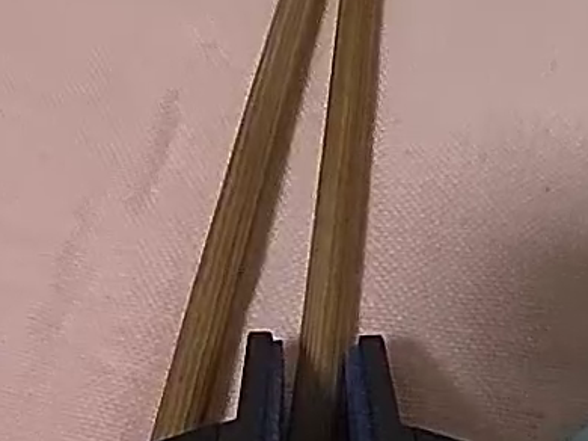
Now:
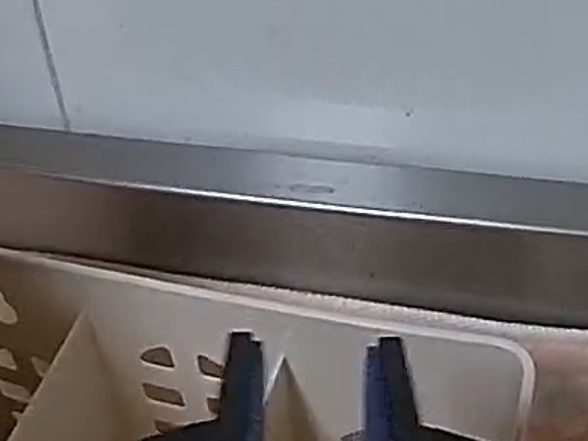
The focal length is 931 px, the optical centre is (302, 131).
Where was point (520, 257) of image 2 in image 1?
out of view
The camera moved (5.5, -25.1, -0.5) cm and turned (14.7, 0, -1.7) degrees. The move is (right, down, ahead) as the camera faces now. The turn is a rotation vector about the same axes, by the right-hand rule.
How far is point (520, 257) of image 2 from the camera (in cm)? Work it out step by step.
In image 1: out of view, so can't triangulate
Estimated depth ≈ 30.9 cm
